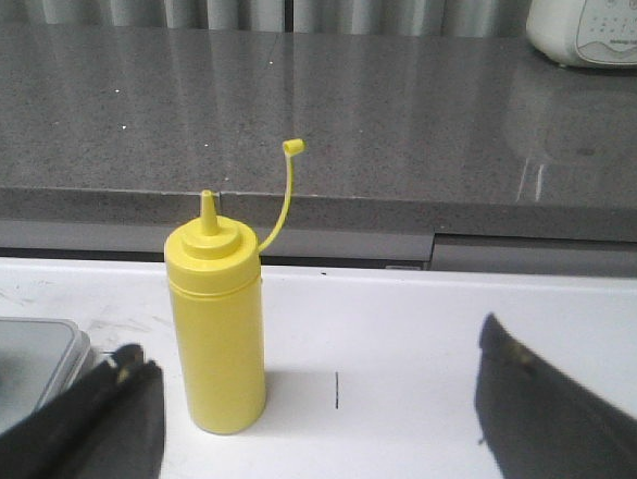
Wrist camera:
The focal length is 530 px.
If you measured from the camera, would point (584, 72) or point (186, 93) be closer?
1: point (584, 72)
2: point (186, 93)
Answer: 2
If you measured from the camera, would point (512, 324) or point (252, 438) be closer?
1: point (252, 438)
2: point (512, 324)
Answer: 1
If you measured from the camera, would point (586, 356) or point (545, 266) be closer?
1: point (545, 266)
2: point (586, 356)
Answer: 2
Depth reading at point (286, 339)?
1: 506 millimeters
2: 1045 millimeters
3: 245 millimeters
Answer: 1
